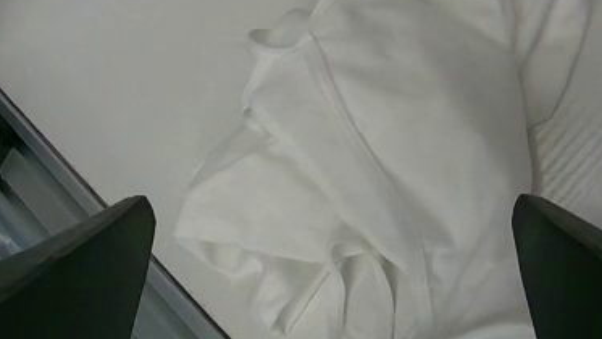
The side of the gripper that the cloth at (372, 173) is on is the right.
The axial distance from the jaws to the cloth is 3.4 in.
